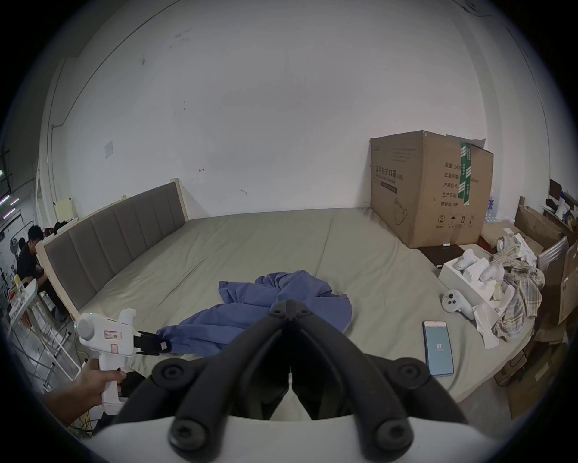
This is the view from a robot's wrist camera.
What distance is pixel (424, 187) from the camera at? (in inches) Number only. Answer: 20.3
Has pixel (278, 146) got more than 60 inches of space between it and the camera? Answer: No
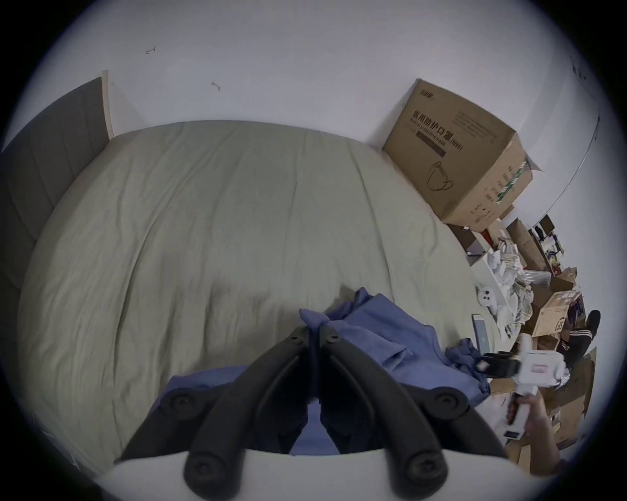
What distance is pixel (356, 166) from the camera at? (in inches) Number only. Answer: 25.1
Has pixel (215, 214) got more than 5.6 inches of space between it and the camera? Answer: Yes
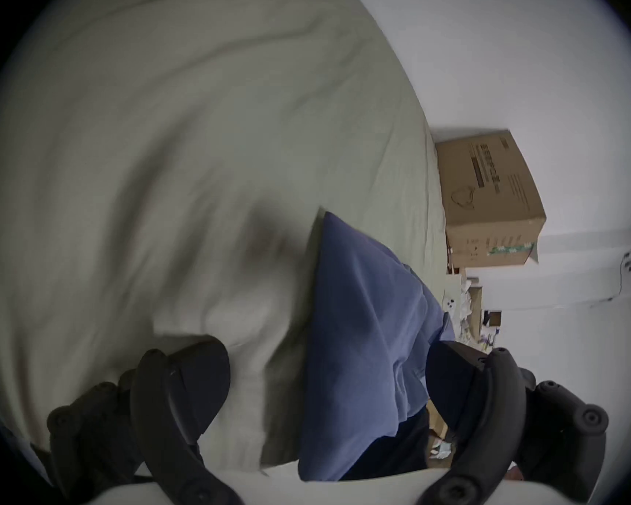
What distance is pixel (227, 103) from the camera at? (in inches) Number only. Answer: 3.0
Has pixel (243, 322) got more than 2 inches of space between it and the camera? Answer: Yes
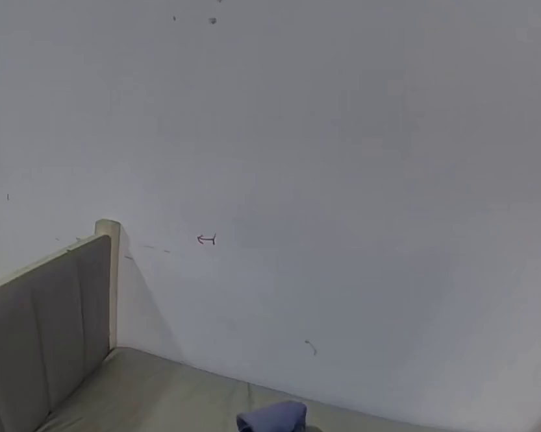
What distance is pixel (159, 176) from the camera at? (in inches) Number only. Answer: 36.4
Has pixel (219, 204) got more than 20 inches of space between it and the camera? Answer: Yes
